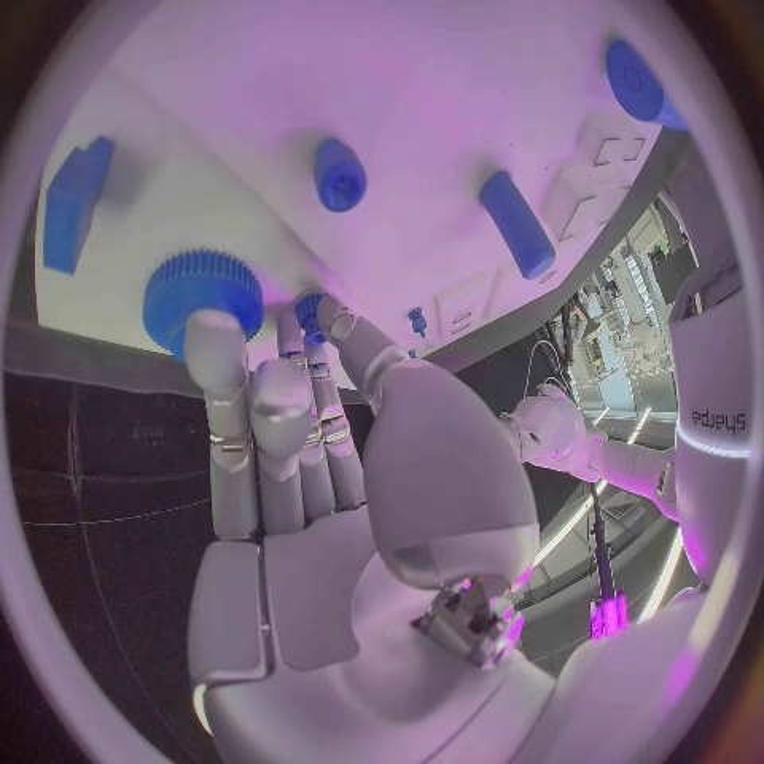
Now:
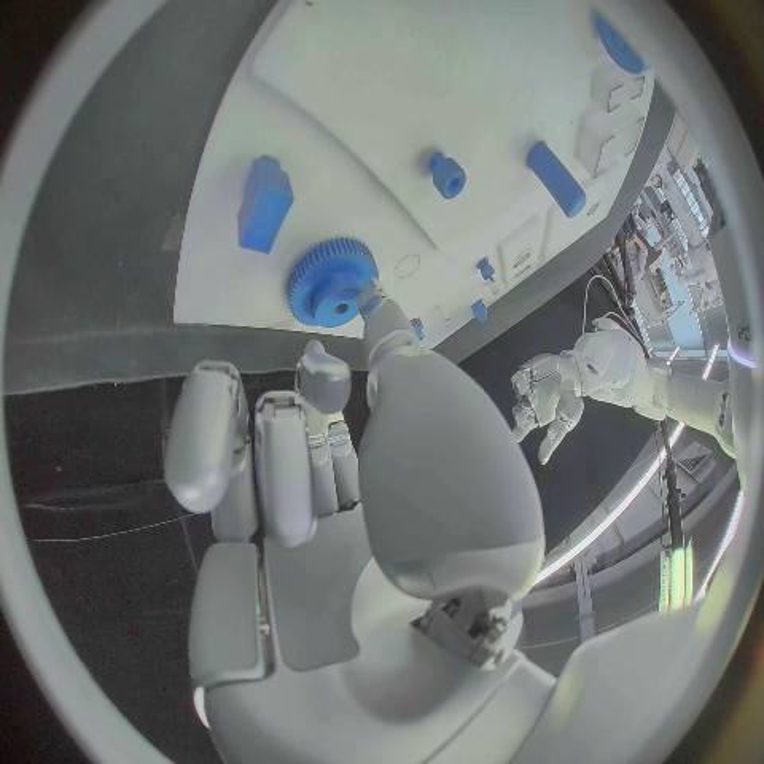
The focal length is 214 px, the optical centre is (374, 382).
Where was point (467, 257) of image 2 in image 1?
[394, 303]
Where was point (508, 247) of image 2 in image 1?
[447, 301]
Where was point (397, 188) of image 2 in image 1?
[262, 189]
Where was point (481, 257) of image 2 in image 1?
[413, 306]
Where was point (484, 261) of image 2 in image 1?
[417, 312]
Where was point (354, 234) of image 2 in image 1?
[225, 249]
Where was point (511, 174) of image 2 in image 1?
[458, 207]
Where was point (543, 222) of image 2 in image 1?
[490, 280]
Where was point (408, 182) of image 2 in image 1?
[281, 181]
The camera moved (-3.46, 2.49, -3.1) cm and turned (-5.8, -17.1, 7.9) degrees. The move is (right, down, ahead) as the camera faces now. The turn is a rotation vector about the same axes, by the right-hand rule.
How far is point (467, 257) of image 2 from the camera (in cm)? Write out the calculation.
Match in image 1: (394, 303)
Lens distortion: too large to triangulate
Depth by eye ≈ 18.3 cm
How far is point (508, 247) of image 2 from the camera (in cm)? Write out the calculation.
Match in image 1: (447, 301)
Lens distortion: too large to triangulate
Depth by eye ≈ 17.7 cm
